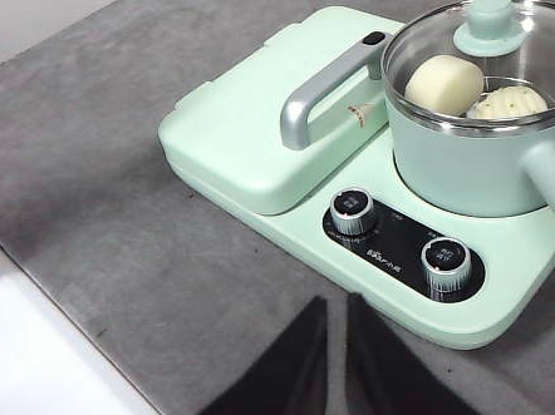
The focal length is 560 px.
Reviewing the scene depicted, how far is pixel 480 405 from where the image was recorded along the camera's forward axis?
0.373 m

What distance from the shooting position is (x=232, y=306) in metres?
0.479

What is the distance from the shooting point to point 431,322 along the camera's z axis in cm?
36.2

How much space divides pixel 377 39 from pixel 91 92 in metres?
0.442

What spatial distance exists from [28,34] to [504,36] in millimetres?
1429

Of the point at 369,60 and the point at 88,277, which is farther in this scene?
the point at 88,277

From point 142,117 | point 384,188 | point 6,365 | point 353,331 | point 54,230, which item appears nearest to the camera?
point 353,331

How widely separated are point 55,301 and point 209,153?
0.195m

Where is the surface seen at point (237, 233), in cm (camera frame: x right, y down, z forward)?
(-3.6, 2.4, 53.2)

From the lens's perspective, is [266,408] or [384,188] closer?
[266,408]

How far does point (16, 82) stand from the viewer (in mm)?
827

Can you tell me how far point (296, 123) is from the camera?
444 millimetres

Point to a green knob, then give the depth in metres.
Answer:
(489,20), 0.357 metres

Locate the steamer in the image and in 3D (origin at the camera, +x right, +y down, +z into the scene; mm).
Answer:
[494, 123], at (136, -53, 344)

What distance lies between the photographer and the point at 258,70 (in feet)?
1.816

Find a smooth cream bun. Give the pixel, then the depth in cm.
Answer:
(443, 83), 41.9 cm

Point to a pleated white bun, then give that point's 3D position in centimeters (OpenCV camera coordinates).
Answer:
(510, 102), at (16.4, -7.4, 38.3)

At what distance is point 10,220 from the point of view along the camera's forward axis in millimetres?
625

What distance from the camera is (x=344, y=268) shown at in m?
0.409

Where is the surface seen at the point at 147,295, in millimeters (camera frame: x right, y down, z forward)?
(-111, 76, 510)

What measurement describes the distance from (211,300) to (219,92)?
0.196 m
